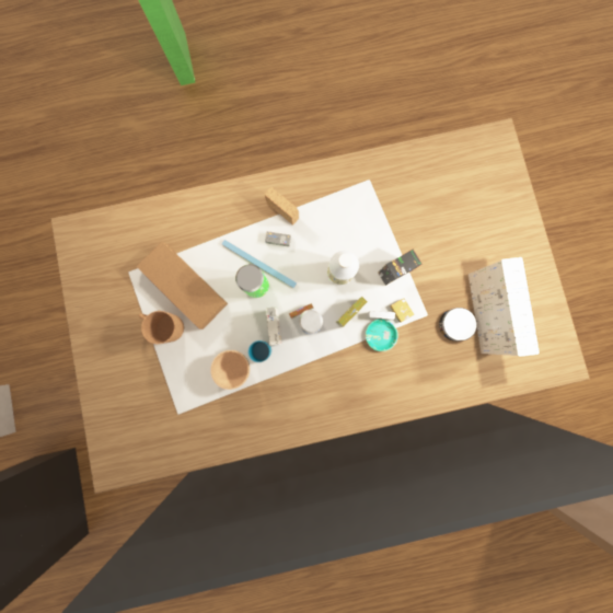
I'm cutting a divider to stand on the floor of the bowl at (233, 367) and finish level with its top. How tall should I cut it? 4.3 cm
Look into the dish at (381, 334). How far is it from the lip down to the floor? 1.3 cm
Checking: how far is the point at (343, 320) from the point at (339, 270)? 12.4 cm
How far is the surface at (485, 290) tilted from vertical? 0°
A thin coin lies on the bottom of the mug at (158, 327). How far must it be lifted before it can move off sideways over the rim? 7.2 cm
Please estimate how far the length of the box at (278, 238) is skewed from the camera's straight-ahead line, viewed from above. 78°
